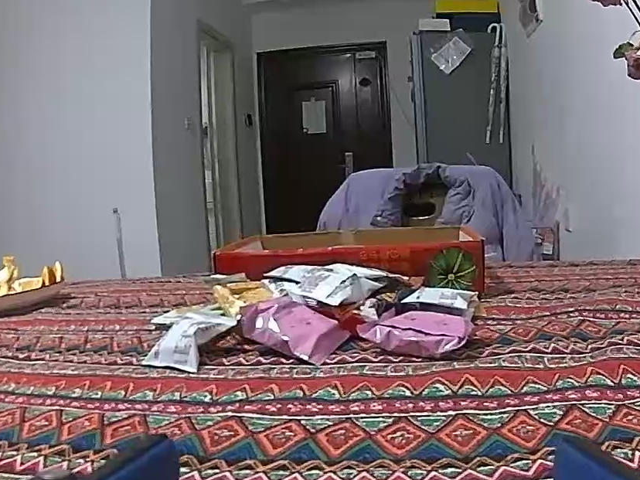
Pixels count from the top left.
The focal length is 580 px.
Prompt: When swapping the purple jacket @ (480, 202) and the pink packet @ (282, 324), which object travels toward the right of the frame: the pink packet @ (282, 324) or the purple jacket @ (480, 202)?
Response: the pink packet

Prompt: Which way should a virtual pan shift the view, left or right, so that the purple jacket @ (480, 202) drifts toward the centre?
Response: right

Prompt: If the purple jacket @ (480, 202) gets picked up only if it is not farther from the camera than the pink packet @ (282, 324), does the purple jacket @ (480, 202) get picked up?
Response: no

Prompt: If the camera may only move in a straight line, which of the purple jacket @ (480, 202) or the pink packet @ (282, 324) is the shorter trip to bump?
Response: the pink packet

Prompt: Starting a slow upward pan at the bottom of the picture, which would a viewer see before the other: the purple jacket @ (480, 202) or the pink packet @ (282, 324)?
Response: the pink packet

